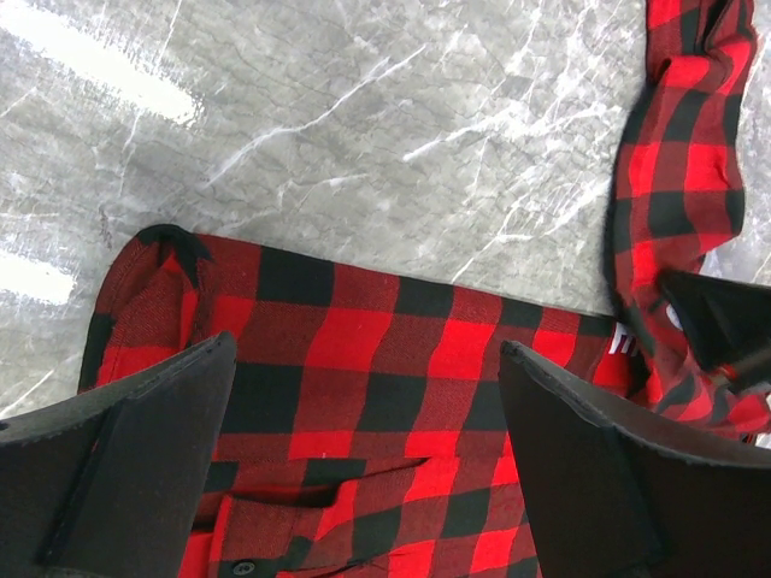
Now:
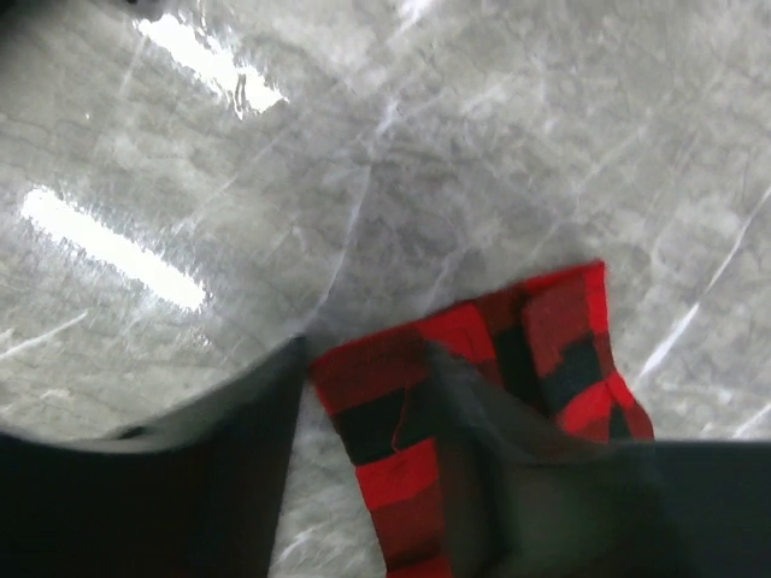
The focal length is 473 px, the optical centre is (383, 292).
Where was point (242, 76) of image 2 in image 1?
out of view
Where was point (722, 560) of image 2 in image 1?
on the gripper
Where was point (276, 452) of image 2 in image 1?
on the gripper
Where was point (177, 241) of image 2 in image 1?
out of view
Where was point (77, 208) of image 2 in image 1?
out of view
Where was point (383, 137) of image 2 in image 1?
out of view
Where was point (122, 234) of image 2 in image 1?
out of view
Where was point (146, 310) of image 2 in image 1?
[452, 44]
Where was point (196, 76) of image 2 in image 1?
out of view
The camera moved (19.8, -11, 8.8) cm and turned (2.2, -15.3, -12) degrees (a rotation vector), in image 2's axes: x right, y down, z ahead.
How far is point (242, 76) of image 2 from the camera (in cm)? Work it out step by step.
Match in image 1: out of view, so can't triangulate
Depth ≈ 12.7 cm
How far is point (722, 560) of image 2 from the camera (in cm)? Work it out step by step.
Match in image 1: it moves with the camera, so can't triangulate
Depth ≈ 2.9 cm
